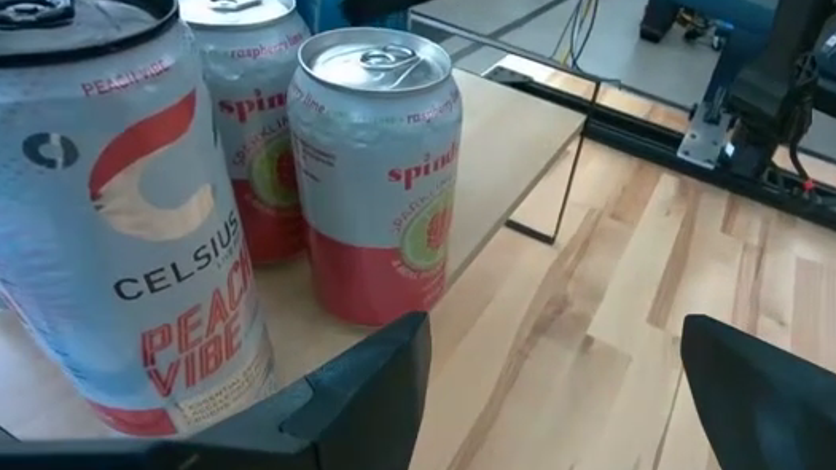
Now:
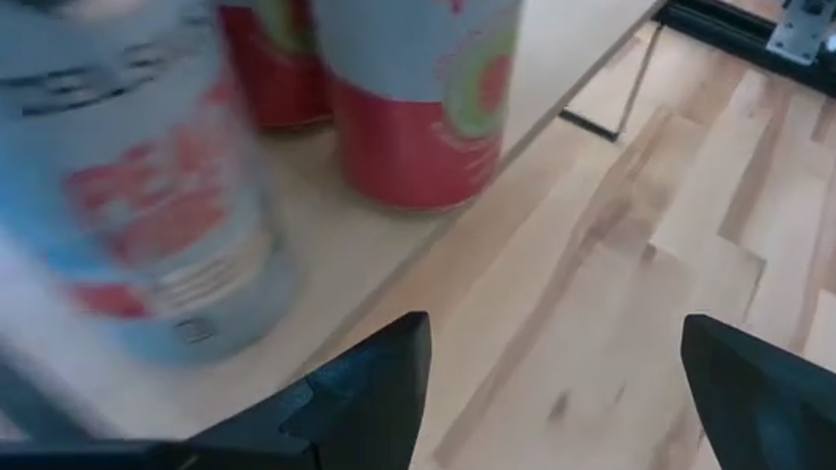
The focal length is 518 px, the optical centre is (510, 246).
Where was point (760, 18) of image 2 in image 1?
[670, 129]
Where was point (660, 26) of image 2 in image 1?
[584, 140]
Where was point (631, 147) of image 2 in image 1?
[567, 248]
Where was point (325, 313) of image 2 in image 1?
hidden
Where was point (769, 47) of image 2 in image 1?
[678, 154]
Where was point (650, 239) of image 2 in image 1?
[587, 331]
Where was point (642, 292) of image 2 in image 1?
[583, 379]
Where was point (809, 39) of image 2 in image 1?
[711, 145]
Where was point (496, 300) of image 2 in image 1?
[451, 397]
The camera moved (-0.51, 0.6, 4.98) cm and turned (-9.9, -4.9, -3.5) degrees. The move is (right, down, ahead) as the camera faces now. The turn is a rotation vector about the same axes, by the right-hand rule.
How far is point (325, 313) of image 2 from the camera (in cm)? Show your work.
Match in image 1: hidden, so can't triangulate
Depth ≈ 17.2 cm
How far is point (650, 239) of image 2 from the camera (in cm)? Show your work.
Match in image 1: (587, 331)
Lens distortion: small
Without the rotation = (587, 331) rotated by (9.9, 4.9, 3.5) degrees = (629, 247)
Shift in x = 629 − 650 = -21 px
Pixels from centre = 629 − 510 = 119 px
Depth = (focal length × move right − pixels from centre × move ahead) ÷ shift = (518 × (-0.51) − 119 × 4.98) ÷ (-21) = (-264.18 − 592.62) ÷ (-21) = -856.8 ÷ (-21) = 40.8 cm
